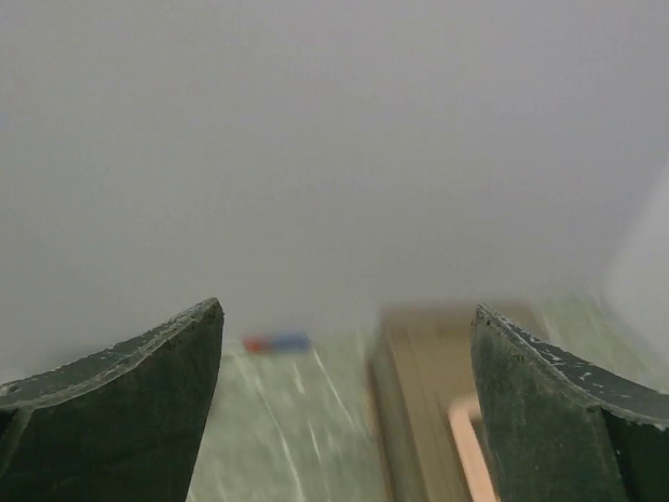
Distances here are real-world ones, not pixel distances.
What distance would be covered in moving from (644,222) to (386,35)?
62.5 centimetres

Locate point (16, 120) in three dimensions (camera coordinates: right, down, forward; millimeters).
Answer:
(-307, -126, 470)

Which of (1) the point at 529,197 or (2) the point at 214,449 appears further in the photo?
(1) the point at 529,197

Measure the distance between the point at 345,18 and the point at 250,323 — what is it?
1.469ft

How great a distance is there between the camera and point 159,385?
0.10 metres

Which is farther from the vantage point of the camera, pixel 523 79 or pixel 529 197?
pixel 529 197

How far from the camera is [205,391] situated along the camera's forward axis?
0.13 meters

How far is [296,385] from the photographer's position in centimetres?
70.3

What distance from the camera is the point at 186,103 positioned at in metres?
0.50

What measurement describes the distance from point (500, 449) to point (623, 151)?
0.76 meters

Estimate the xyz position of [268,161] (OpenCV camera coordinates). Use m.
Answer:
(-0.078, -0.107, 0.566)

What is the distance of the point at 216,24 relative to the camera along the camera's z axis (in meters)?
0.46

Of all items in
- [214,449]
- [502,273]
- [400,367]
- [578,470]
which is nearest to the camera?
[578,470]

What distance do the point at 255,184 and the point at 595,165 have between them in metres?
0.53

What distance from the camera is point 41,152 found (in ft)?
1.62

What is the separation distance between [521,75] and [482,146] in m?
0.10

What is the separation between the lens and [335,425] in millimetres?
654

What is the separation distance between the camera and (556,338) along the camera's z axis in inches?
31.95

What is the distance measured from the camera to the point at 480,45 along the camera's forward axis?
1.768 ft

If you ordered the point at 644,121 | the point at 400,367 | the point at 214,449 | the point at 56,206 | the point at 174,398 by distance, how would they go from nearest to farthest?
the point at 174,398, the point at 400,367, the point at 56,206, the point at 214,449, the point at 644,121

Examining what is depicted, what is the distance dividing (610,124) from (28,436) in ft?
2.57

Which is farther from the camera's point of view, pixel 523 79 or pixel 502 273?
pixel 502 273

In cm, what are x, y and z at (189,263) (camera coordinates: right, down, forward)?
(-19.0, 1.7, 62.6)
